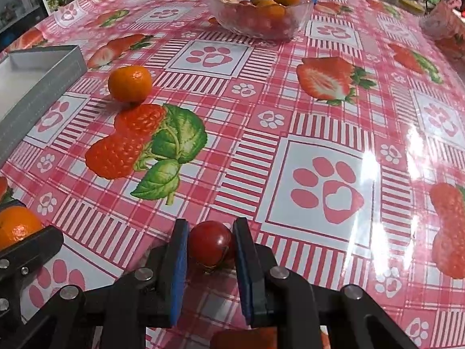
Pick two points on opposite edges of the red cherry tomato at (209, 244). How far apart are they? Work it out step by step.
Real size ≈ 2.0 cm
Opposite edges: (196, 225), (222, 261)
Apparent size = √((222 − 196)² + (261 − 225)²) = 44 px
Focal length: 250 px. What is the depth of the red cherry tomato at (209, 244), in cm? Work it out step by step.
Depth = focal length × real size / apparent size = 250 × 2.0 / 44 = 11.4 cm
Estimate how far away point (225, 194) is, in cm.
14.5
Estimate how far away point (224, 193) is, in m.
0.145
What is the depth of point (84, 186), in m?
0.158
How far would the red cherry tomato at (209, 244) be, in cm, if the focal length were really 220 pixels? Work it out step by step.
Depth = focal length × real size / apparent size = 220 × 2.0 / 44 = 10.0 cm
